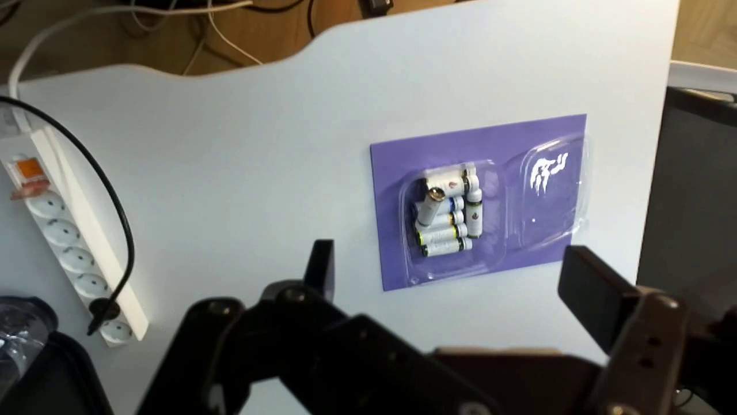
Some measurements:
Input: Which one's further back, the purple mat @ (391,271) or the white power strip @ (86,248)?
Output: purple mat
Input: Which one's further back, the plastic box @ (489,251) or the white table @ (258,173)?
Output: plastic box
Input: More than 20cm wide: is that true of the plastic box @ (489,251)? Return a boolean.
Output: True
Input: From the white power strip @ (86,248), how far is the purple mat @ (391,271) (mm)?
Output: 429
